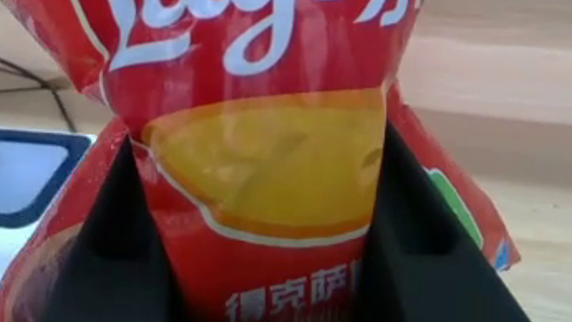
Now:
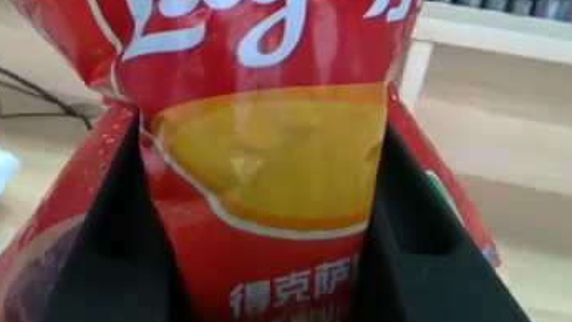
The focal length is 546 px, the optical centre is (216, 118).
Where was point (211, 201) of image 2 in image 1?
moved
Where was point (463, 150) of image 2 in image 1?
[438, 84]
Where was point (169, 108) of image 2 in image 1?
moved
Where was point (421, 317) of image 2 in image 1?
on the gripper
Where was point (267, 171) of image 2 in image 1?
moved
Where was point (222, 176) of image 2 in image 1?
moved
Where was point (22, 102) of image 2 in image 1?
out of view
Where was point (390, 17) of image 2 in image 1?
on the gripper
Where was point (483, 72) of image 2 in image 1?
out of view
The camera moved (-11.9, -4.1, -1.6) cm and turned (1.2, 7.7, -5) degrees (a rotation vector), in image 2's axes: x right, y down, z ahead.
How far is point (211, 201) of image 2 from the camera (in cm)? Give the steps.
In image 1: it moved, so can't triangulate
Estimated depth ≈ 7.0 cm
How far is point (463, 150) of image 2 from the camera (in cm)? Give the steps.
In image 1: (438, 84)
Lens distortion: small
With the camera's turn undone = (438, 84) rotated by (-1.2, -7.7, 5) degrees = (358, 112)
Parallax in x = 358 − 463 = -105 px
Pixels from centre = 358 − 216 = 142 px
Depth = (focal length × move right − pixels from centre × move ahead) / parallax = (546 × (-11.9) − 142 × (-1.6)) / (-105) = (-6497.4 − (-227.2)) / (-105) = -6270.2 / (-105) = 59.7 cm
